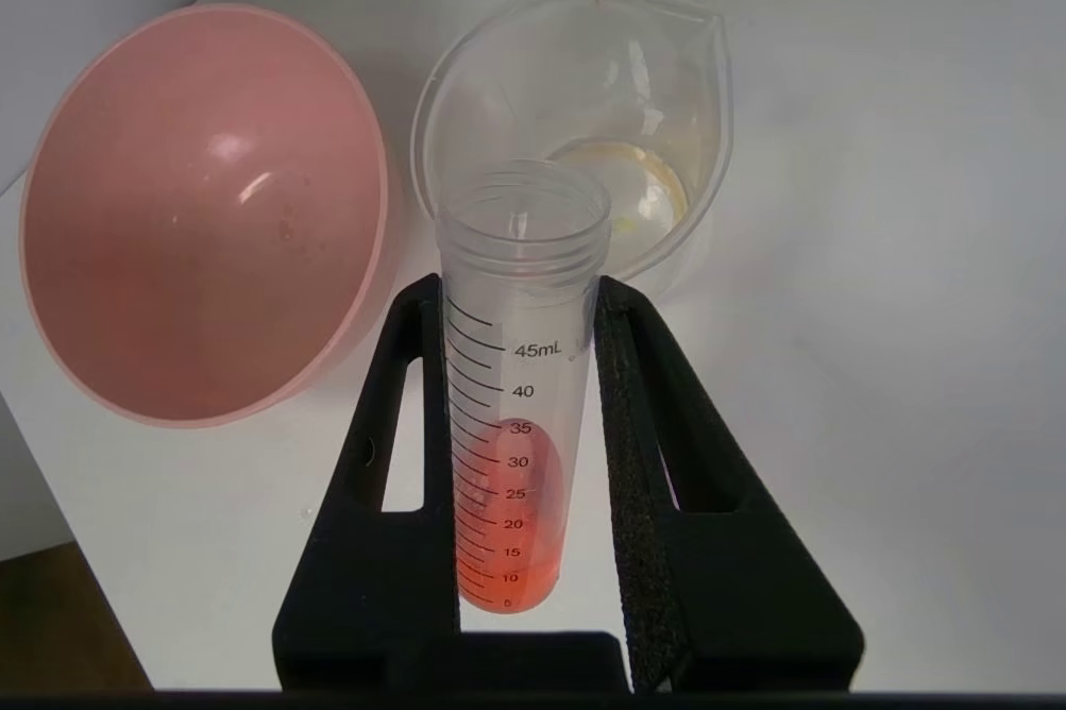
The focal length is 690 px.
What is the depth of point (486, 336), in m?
0.119
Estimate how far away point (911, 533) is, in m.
0.235
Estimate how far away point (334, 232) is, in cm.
29.9
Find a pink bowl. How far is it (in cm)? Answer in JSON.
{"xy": [215, 196], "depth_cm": 30.8}
